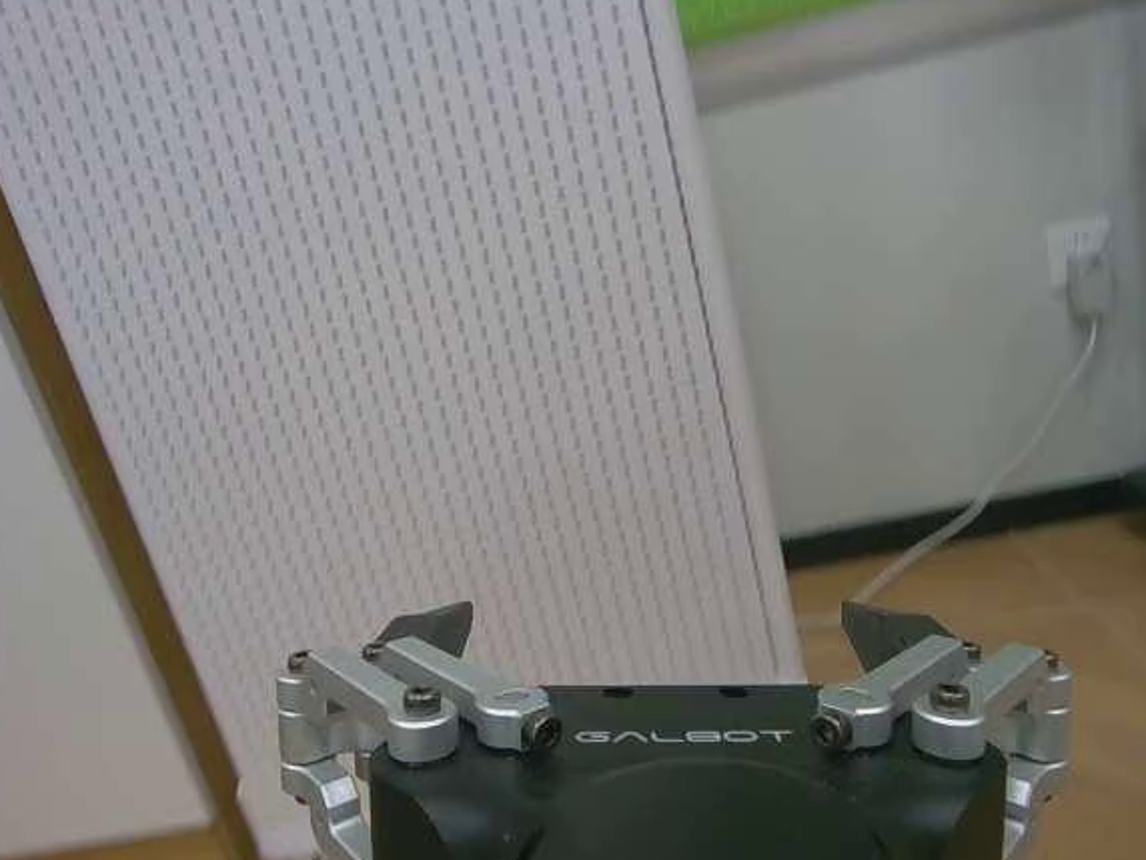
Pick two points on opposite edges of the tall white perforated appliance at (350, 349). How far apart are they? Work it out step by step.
Physical span: about 54.1 cm
Edge pixels: (88, 401), (727, 276)
Apparent span = sqrt((727 - 88)^2 + (401 - 276)^2) = 651 px
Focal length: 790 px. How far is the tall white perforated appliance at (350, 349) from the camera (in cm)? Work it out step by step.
Depth = focal length * physical span / apparent span = 790 * 54.1 / 651 = 65.7 cm
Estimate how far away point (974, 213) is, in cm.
107.8
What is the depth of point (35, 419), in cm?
71.6
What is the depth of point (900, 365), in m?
1.14
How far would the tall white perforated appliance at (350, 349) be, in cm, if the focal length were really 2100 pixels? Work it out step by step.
Depth = focal length * physical span / apparent span = 2100 * 54.1 / 651 = 174.5 cm
